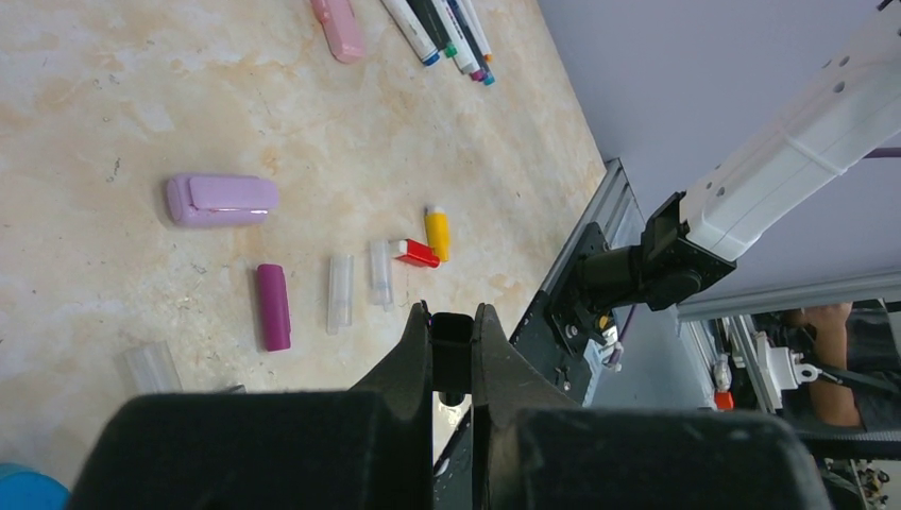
nearer to lens (the red cap at (417, 253) / the lilac cap at (221, 200)):
lilac cap
the lilac cap at (221, 200) - width (millimetres):
24
distance from the lilac cap at (221, 200) to the magenta cap at (273, 306) (millimetres):
54
Euclidean the small black pen cap at (452, 351)–the red cap at (417, 253) (millimetres):
187
the small black pen cap at (452, 351) depth estimate (millimetres):
121
the yellow cap at (437, 233) z-depth (millimetres):
330
